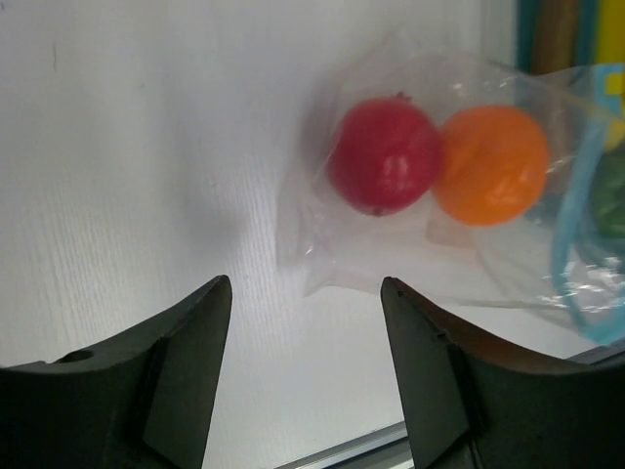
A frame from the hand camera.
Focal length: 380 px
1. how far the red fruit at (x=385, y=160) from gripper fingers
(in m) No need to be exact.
About 0.11 metres.
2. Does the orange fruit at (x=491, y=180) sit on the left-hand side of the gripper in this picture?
No.
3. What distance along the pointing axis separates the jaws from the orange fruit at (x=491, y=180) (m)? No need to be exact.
About 0.10 metres.
